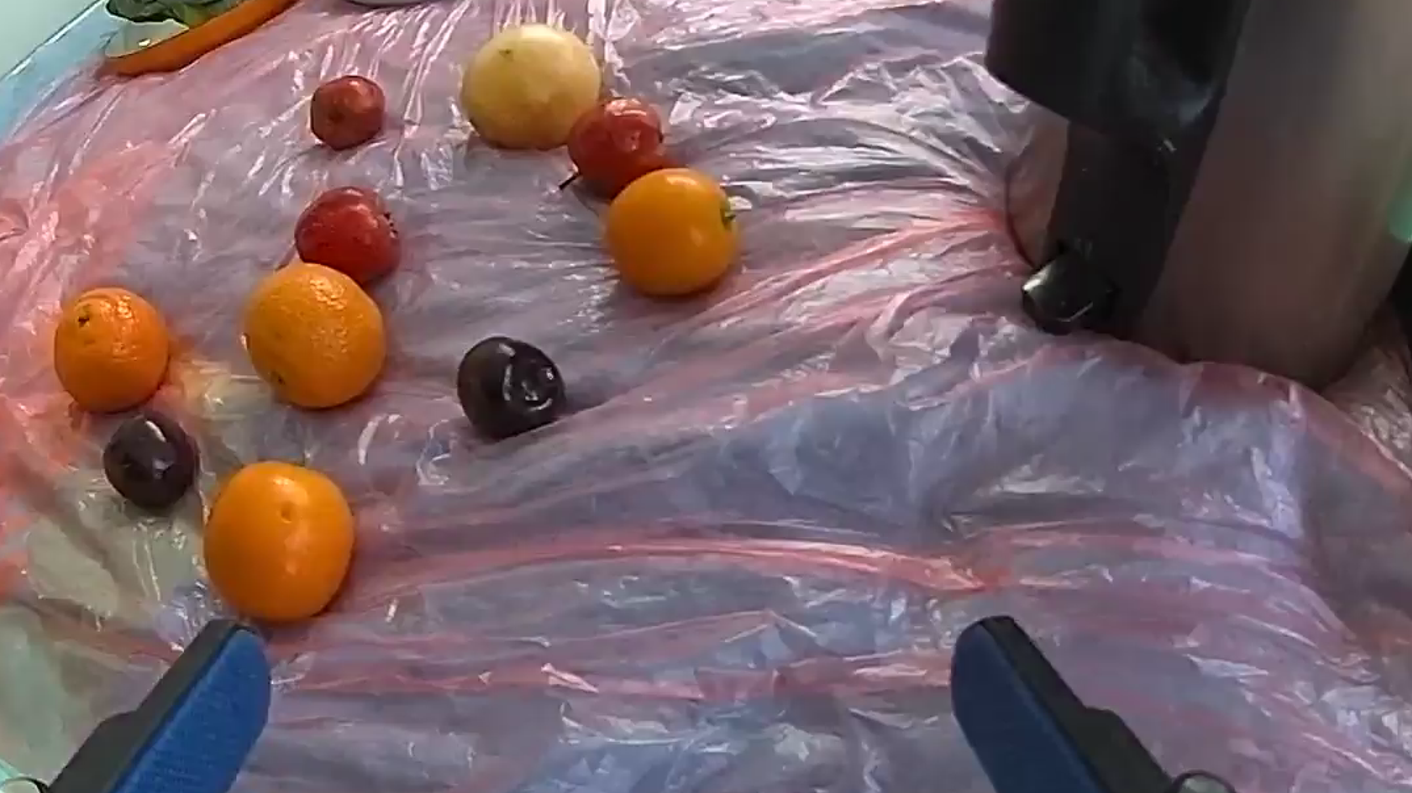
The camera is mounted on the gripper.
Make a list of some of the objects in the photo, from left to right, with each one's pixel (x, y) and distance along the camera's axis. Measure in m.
orange fruit: [112, 344]; 0.240 m
orange fruit: [279, 537]; 0.181 m
orange fruit: [314, 335]; 0.221 m
red fruit: [347, 112]; 0.310 m
red fruit: [350, 231]; 0.254 m
yellow round fruit: [527, 87]; 0.282 m
red fruit: [616, 142]; 0.261 m
orange fruit: [671, 231]; 0.228 m

